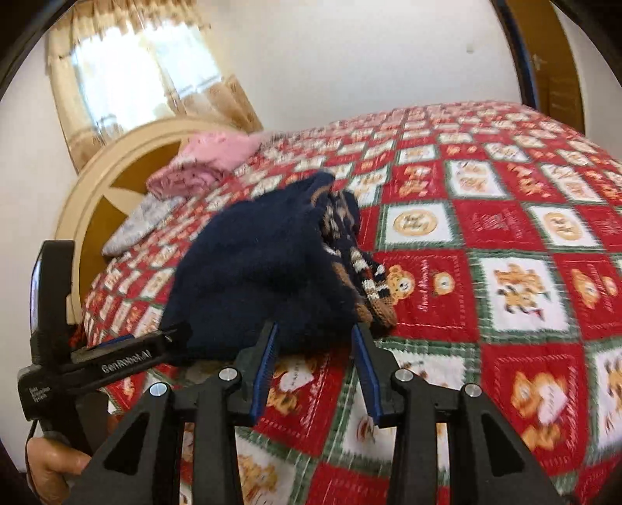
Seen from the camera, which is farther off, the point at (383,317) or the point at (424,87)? The point at (424,87)
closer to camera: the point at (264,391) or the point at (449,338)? The point at (264,391)
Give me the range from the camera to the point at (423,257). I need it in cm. 19.6 cm
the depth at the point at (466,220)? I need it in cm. 21.0 cm
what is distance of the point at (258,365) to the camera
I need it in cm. 8.4 cm
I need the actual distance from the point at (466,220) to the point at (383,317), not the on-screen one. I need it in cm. 15.3 cm
